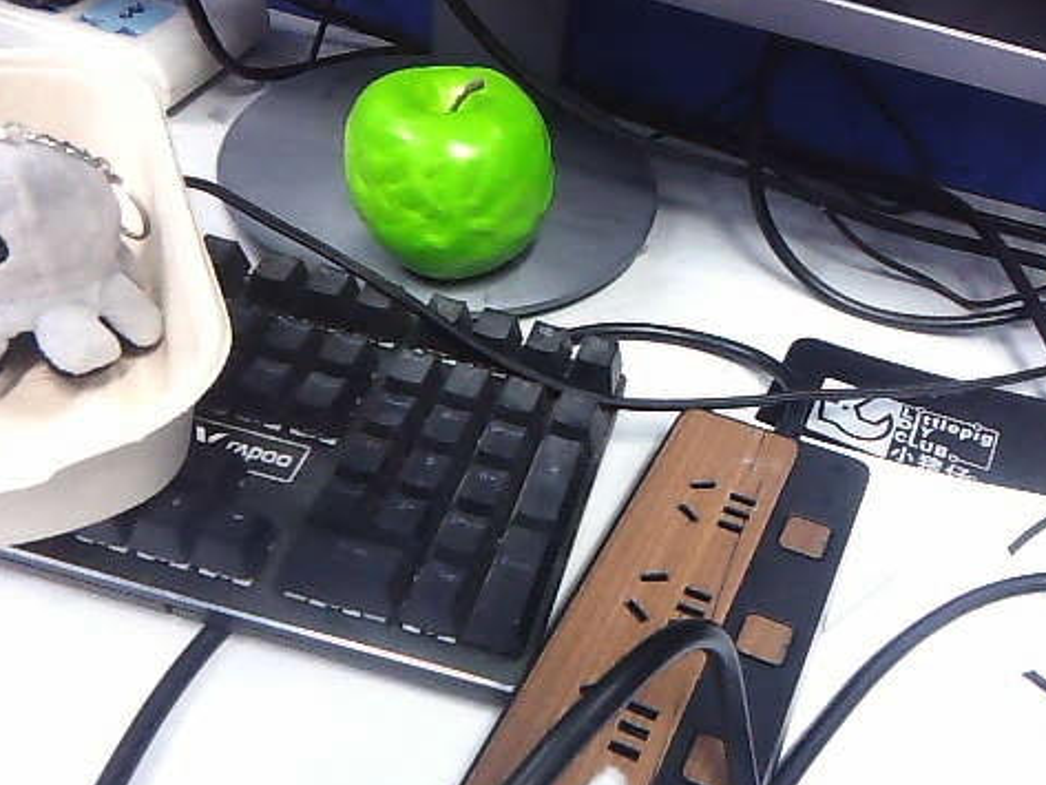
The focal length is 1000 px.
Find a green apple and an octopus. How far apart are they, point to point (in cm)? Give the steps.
Green apple: at (450, 169), depth ≈ 36.3 cm
Octopus: at (18, 250), depth ≈ 28.5 cm
Difference across the image ≈ 11.6 cm
Depth difference = 36.3 − 28.5 = 7.8 cm
Straight-line distance = √(difference across the image² + depth difference²) = √(11.6² + 7.8²) = 14.0 cm
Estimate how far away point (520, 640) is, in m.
0.284
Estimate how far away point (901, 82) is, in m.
0.520
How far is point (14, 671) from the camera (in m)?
0.287
